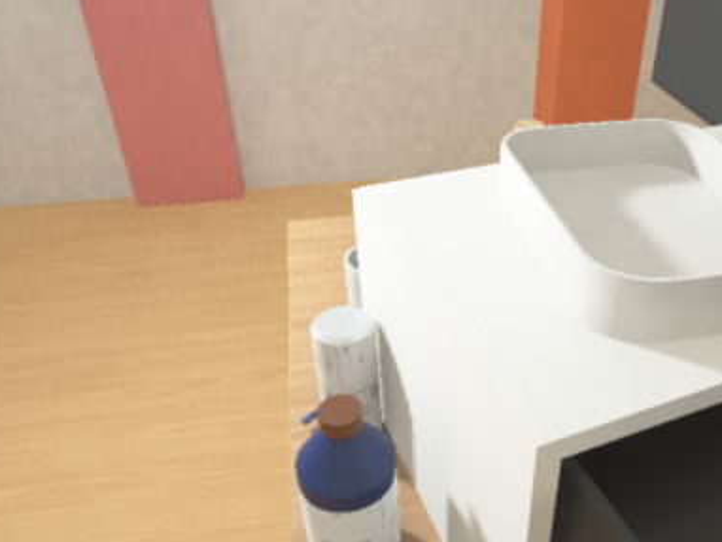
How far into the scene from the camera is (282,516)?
1.525 m

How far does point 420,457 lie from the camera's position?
535 millimetres

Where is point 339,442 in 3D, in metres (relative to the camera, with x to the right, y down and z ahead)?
(-0.013, 0.114, 0.446)

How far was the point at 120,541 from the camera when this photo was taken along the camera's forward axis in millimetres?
1518

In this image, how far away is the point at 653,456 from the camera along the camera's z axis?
422 millimetres

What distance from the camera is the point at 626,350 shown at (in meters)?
0.362

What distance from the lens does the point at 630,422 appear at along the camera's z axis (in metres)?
0.324

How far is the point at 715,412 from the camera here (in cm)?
42.0

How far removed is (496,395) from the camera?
0.345m

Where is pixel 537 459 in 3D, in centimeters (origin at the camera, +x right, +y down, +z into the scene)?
(8.6, 9.2, 31.4)

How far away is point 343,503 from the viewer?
446 mm
